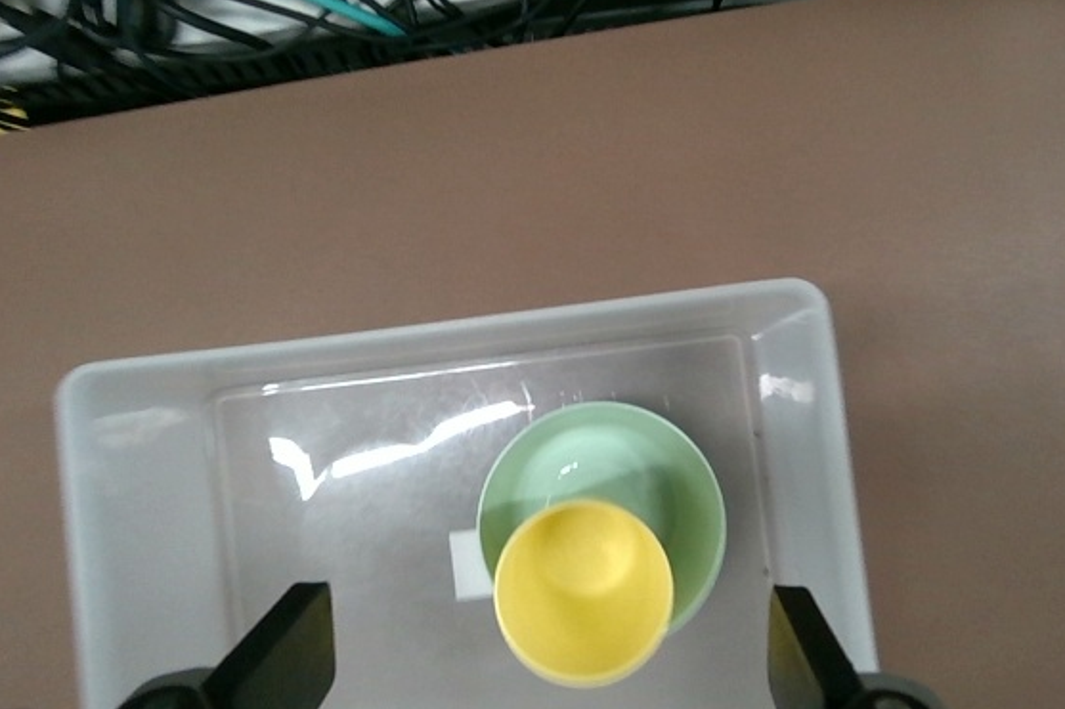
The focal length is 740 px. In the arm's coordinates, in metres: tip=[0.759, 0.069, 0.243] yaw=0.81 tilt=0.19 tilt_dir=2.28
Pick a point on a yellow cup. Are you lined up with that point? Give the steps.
Yellow cup: at (582, 572)
Going straight down, the gripper lands at: (571, 523)
Offset right in the image ≈ 0.005 m
Offset up in the image ≈ -0.026 m
Image right, in the arm's axes = (cos(yaw), sin(yaw)) = (cos(0.81), sin(0.81)) = (0.689, 0.724)
Image up, in the arm's axes = (-sin(yaw), cos(yaw)) = (-0.724, 0.689)
Move = offset right × image right + offset up × image up = 0.005 × (0.689, 0.724) + (-0.026) × (-0.724, 0.689) = (0.022, -0.014) m
Goal = tip + move = (0.759, 0.069) + (0.022, -0.014) = (0.781, 0.055) m
Length of the move = √(0.022² + (-0.014)²) = 0.026 m
Lined up (within 0.02 m)? 0.026 ≥ 0.02, so no
